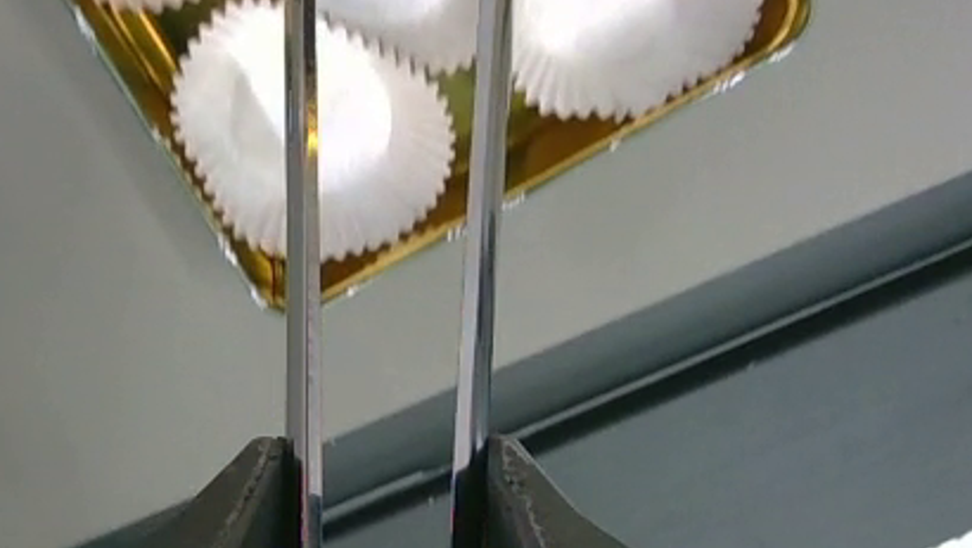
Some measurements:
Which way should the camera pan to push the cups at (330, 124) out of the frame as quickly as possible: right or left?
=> right
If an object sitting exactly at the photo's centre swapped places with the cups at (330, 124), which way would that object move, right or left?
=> left
